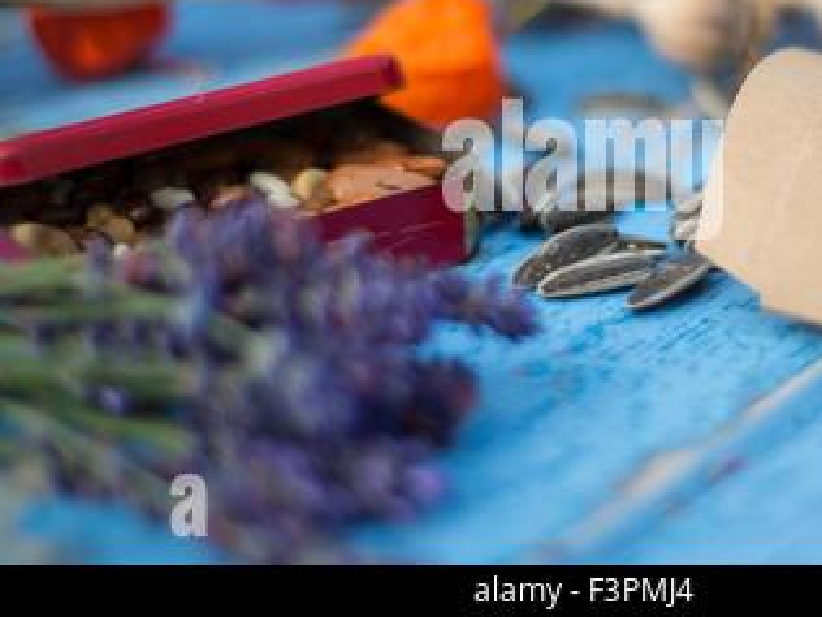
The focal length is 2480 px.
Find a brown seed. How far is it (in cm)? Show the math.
Position in the image: (373, 183)
Edge pixels: (326, 186), (433, 180)
Size in pixels = sqrt((433 - 326)^2 + (186 - 180)^2) = 107 px
True size ≈ 1.6 cm
Distance = focal length * true size / size in pixels = 2480 * 1.6 / 107 = 37.1 cm
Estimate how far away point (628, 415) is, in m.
0.345
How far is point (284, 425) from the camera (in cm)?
31.0
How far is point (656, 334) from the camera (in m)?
0.366
